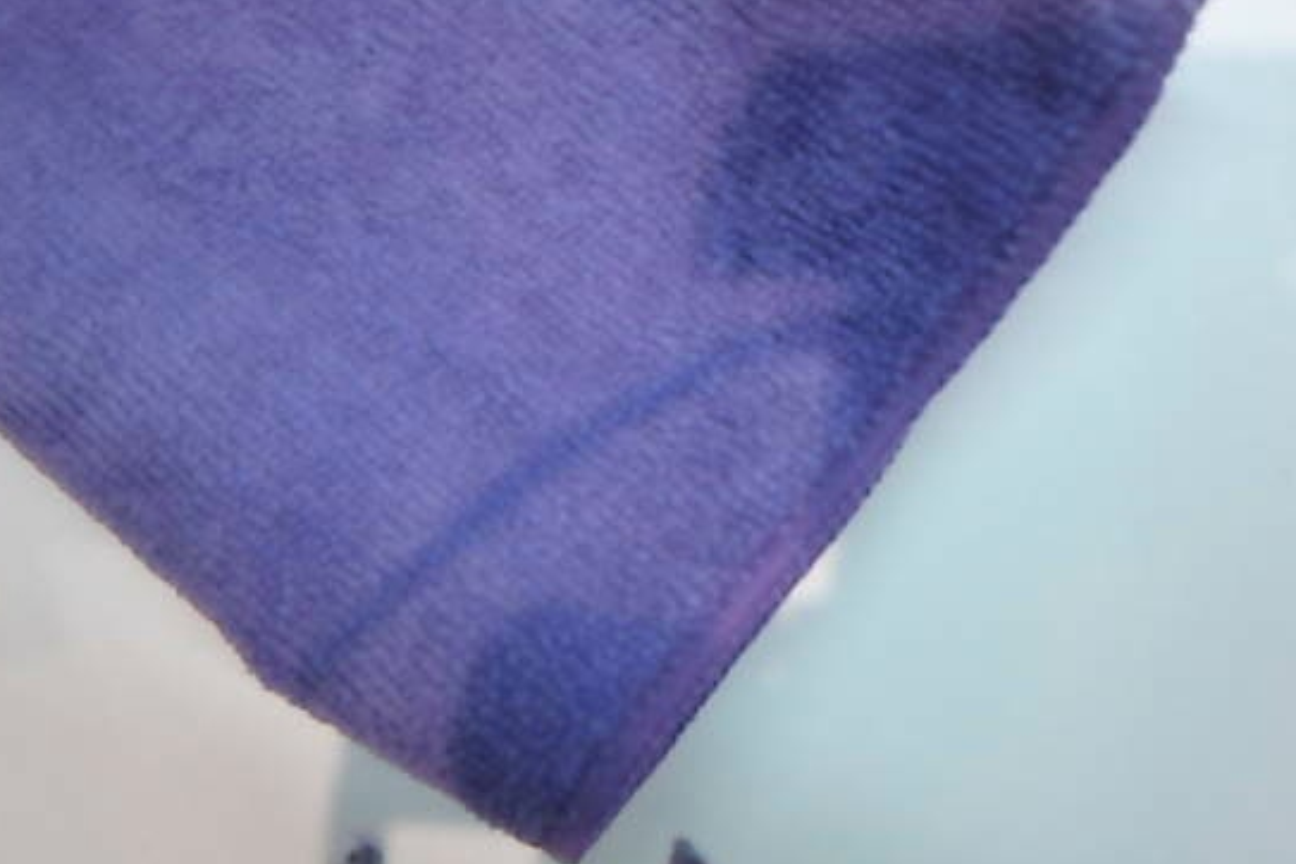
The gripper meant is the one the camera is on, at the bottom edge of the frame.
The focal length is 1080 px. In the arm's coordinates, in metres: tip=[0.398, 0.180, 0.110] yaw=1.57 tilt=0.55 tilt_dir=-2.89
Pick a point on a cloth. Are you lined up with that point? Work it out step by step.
Cloth: at (471, 251)
Spot straight below the gripper: (626, 695)
Error right in the picture: about -0.026 m
Error up in the picture: about 0.060 m
Picture right, in the arm's axes = (cos(yaw), sin(yaw)) = (cos(1.57), sin(1.57)) = (0.001, 1.000)
Picture up, in the arm's axes = (-sin(yaw), cos(yaw)) = (-1.000, 0.001)
Move = error right * picture right + error up * picture up = -0.026 * (0.001, 1.000) + 0.060 * (-1.000, 0.001) = (-0.060, -0.026) m
New position = tip + move = (0.398, 0.180) + (-0.060, -0.026) = (0.338, 0.154) m
Length of the move = sqrt((-0.060)^2 + (-0.026)^2) = 0.065 m
Lined up (within 0.02 m)? 0.065 >= 0.02, so no
